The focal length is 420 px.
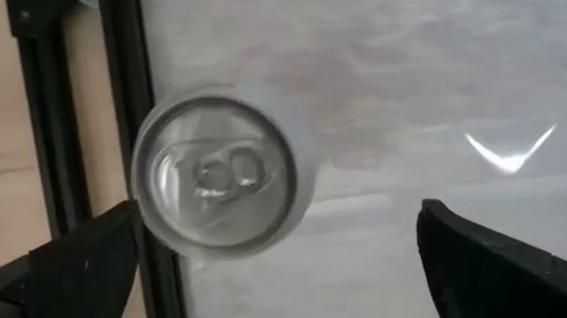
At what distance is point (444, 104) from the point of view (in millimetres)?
250

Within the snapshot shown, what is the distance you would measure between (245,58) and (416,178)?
0.126 m

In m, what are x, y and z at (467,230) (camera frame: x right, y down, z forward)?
(0.039, 0.015, 0.092)

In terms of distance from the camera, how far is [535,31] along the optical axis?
242mm

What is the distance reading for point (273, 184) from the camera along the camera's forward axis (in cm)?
14.1

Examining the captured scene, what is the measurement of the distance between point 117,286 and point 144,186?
0.178ft

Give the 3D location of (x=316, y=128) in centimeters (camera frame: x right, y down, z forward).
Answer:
(1.9, -1.8, 25.6)

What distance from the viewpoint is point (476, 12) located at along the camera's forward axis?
241 mm

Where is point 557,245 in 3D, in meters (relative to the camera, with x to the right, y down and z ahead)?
(0.160, 0.051, 0.260)

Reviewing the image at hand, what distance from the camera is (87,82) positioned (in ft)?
0.839

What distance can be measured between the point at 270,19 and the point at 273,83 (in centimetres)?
3.8

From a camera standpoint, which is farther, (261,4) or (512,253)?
(261,4)

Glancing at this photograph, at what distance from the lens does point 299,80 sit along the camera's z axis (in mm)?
252

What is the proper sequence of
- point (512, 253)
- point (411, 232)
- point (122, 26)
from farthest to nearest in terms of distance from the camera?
point (411, 232) > point (122, 26) > point (512, 253)

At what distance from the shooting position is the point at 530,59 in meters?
0.244

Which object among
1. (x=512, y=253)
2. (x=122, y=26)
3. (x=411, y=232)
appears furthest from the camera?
(x=411, y=232)

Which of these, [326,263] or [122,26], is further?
[326,263]

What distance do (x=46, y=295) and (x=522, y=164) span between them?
0.853 ft

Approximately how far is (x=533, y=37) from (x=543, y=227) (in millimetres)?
110

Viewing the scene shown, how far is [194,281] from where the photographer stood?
0.904 feet

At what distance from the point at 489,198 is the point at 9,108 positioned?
30.8 cm

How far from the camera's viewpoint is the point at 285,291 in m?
0.273
